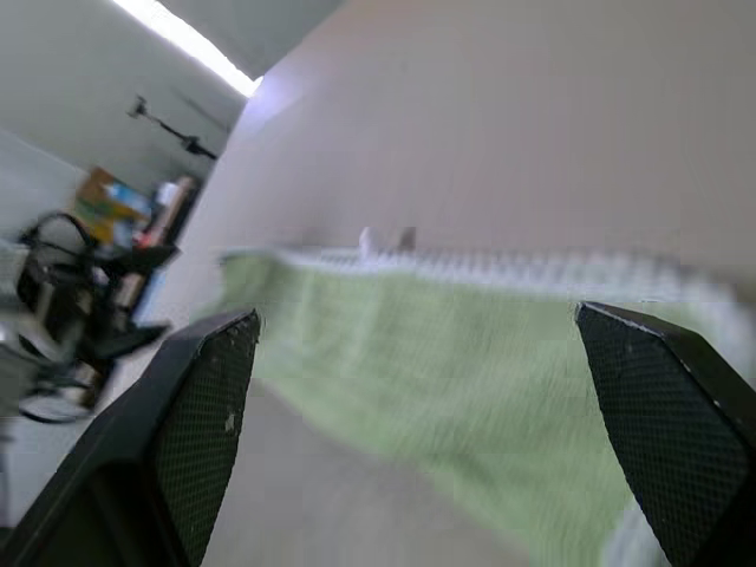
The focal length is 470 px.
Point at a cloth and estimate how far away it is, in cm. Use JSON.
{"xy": [442, 365], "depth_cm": 22.5}
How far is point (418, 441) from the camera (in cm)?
21.8
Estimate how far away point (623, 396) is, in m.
0.082
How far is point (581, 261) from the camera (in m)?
0.190
